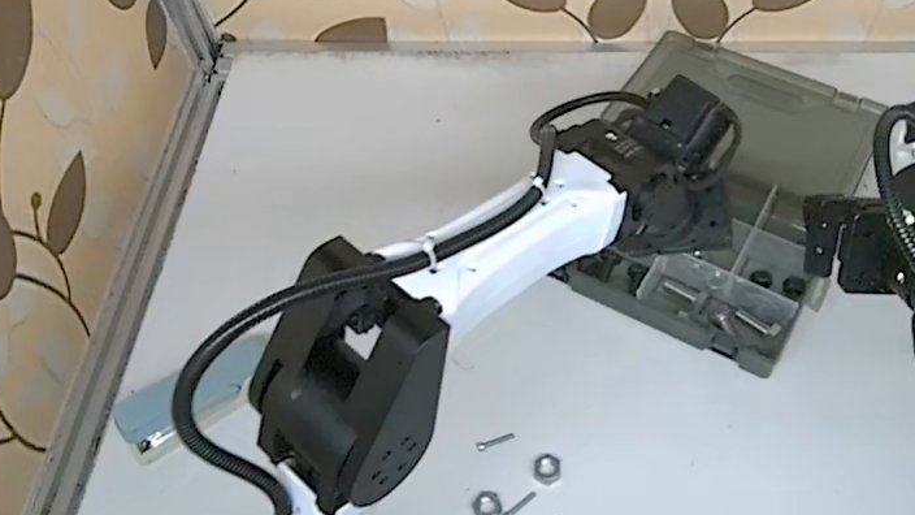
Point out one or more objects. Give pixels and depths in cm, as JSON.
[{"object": "pile of silver nuts", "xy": [546, 467], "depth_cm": 88.6}]
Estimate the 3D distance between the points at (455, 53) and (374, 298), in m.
0.715
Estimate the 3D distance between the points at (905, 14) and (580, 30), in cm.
41.7
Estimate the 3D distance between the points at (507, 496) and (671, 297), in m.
0.258
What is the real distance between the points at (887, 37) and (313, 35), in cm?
75.2
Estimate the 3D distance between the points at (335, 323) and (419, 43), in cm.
74.4
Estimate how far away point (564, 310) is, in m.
0.996
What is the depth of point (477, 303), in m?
0.548
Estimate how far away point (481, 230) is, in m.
0.567
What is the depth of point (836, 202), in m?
0.699
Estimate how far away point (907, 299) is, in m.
0.641
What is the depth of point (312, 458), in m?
0.528
